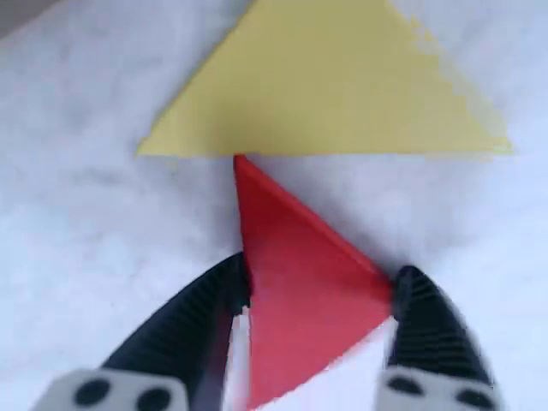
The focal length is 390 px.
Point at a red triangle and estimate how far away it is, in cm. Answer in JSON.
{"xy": [320, 295], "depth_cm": 12.9}
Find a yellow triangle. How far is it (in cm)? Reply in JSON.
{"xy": [318, 76], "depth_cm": 10.3}
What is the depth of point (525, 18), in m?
0.097
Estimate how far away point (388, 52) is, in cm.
10.0
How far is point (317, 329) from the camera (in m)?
0.136
